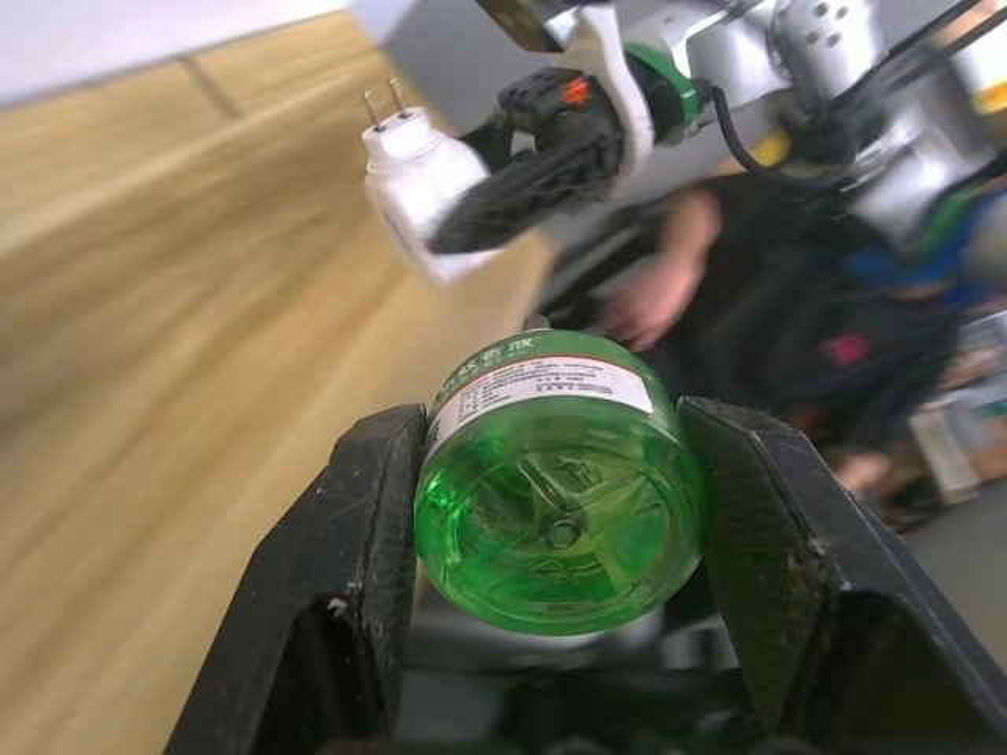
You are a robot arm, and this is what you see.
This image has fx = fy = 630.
A gripper closing on the small round liquid bottle @ (554, 489) needs an opening of about 3.7 centimeters.
